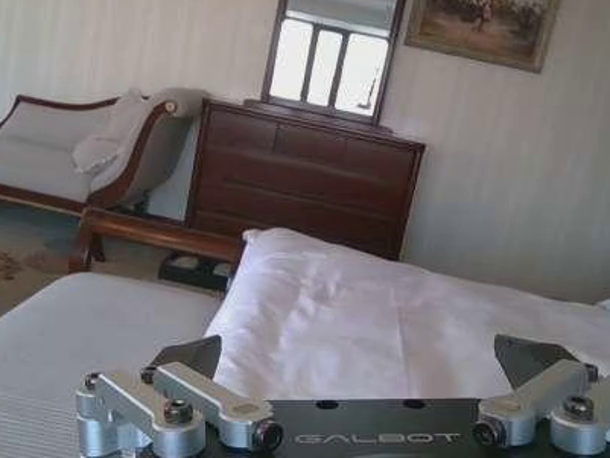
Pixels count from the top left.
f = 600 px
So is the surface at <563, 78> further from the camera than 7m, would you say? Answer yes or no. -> no
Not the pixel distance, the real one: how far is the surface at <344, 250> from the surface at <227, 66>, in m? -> 2.20m
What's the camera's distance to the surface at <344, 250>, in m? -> 1.60m, roughly.
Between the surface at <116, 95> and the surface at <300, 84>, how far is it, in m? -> Around 1.09m.
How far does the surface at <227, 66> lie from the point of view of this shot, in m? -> Depth: 3.48m.
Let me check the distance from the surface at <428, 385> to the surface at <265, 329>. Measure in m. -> I'd say 0.30m.
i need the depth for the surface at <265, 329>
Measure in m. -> Somewhere near 1.07m.
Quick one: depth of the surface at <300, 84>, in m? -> Looks like 3.44m.
